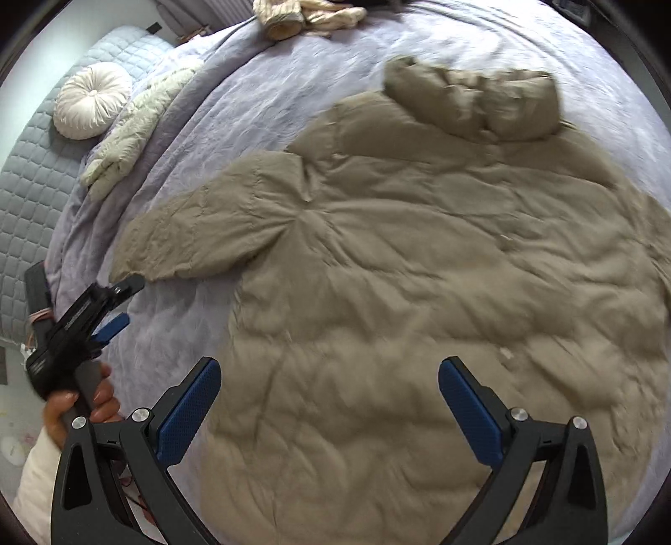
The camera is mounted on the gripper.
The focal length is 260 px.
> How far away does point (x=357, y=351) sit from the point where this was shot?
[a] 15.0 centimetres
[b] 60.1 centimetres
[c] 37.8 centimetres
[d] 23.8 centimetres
d
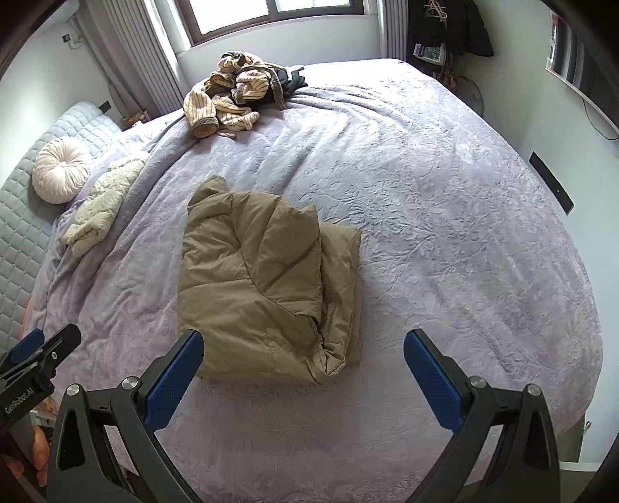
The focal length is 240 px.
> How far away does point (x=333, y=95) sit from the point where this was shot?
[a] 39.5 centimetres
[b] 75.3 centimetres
b
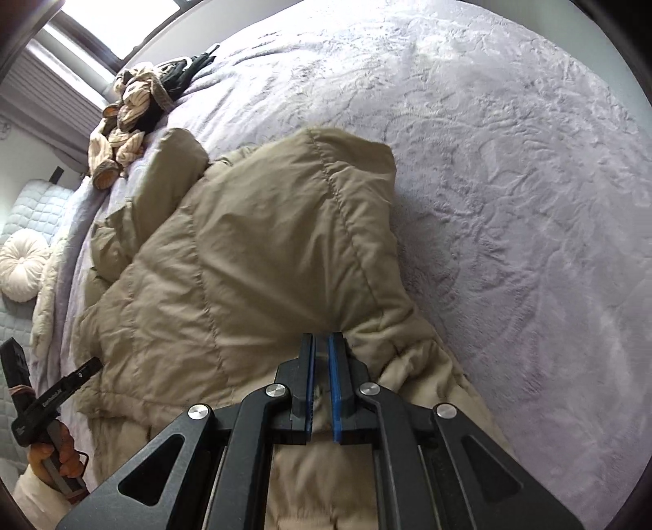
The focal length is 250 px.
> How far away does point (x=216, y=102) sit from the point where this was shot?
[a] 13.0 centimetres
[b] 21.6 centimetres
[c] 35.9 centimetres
c
